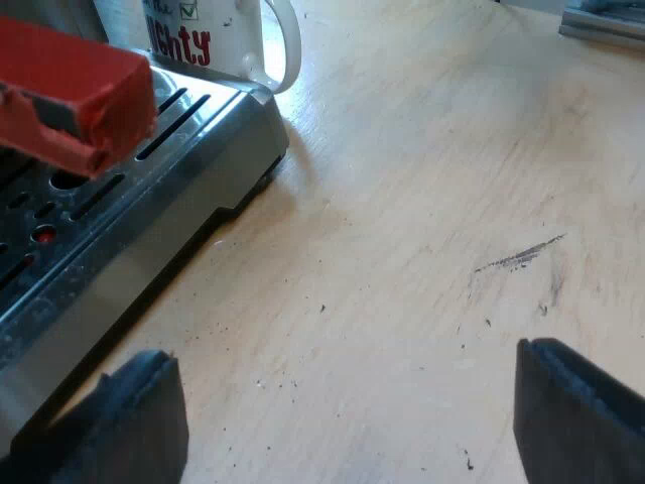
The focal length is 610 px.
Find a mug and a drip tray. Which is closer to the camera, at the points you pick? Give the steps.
Mug: pixel (214, 34), depth ≈ 40.5 cm
Drip tray: pixel (86, 244), depth ≈ 27.1 cm
Compare the depths: 27.1 < 40.5
Closer: drip tray
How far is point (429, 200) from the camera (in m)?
0.377
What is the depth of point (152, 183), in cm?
29.8
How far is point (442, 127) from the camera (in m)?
0.431
